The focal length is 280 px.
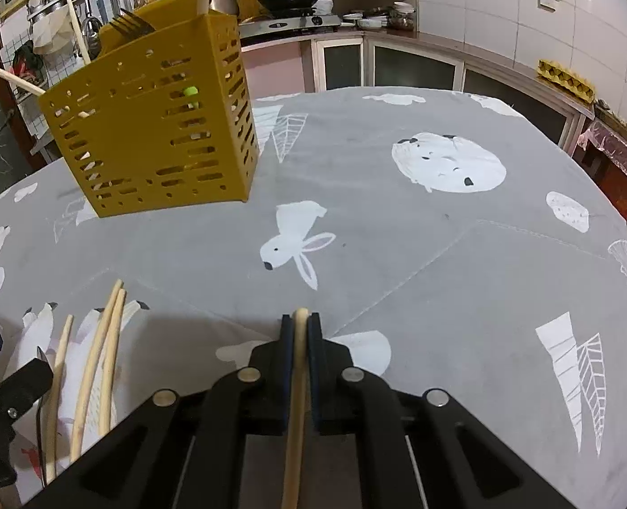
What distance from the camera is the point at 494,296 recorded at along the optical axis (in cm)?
12.7

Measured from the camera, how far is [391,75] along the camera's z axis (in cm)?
110.9

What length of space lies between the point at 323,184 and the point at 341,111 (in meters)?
0.128

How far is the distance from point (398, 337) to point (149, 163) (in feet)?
0.623

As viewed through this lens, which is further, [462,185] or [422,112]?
[422,112]

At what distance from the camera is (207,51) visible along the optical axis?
11.1cm

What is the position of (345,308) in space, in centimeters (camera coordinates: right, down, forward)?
(1.5, 2.6, 13.1)

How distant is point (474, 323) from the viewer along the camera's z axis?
119 millimetres

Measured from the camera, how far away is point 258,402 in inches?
2.63

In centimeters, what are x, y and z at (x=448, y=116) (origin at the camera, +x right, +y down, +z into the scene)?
(16.1, -16.0, 26.6)

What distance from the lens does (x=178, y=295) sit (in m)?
0.140

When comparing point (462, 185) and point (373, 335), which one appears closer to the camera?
point (373, 335)

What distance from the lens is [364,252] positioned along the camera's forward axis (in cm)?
15.2

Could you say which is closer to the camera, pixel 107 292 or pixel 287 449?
pixel 287 449

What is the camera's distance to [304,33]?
0.920 meters

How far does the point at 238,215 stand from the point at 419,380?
145 mm

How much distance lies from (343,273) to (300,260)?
0.081 ft

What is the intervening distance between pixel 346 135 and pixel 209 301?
185 millimetres

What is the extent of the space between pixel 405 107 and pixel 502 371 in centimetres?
28.1

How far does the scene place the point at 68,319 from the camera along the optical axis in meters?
0.127

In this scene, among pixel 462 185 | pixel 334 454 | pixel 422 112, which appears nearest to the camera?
pixel 334 454

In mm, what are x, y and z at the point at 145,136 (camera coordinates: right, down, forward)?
(-110, -78, 145)

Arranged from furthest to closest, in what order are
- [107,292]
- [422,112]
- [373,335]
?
[422,112]
[107,292]
[373,335]
